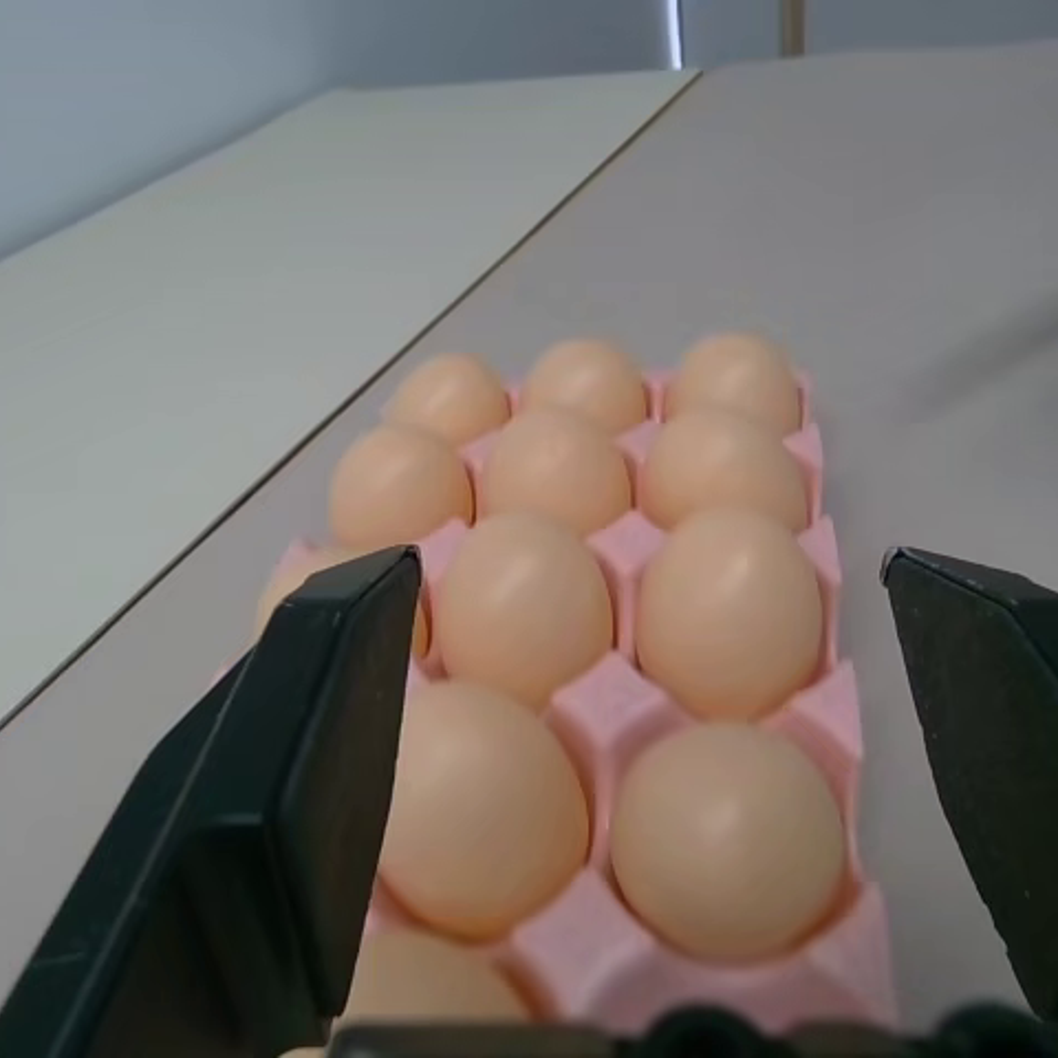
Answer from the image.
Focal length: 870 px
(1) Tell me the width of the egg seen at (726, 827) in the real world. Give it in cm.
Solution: 3.7 centimetres, roughly.
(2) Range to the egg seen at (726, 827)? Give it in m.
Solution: Roughly 0.130 metres.
